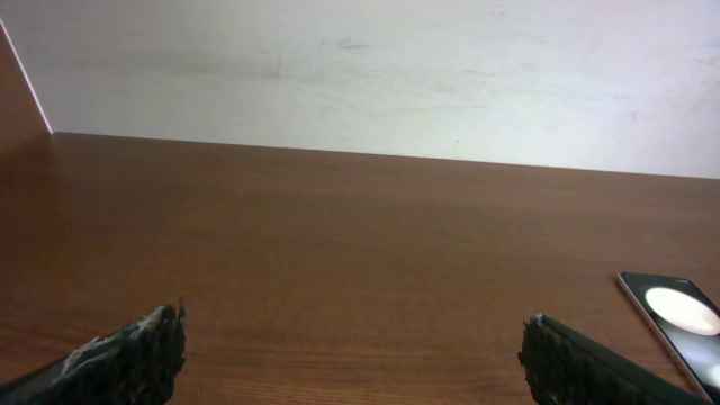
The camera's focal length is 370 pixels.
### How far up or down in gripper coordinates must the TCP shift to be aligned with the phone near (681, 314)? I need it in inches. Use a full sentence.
The up/down move of the end effector in its own frame that lines it up with the phone near (681, 314) is 6.5 inches down.

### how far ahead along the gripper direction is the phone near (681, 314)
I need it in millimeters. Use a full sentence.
In the pointing direction, the distance still to close between the jaws and the phone near (681, 314) is 183 millimeters.

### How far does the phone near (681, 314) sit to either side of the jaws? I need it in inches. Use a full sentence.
Taken left-right from the claw, the phone near (681, 314) is located 11.6 inches right.

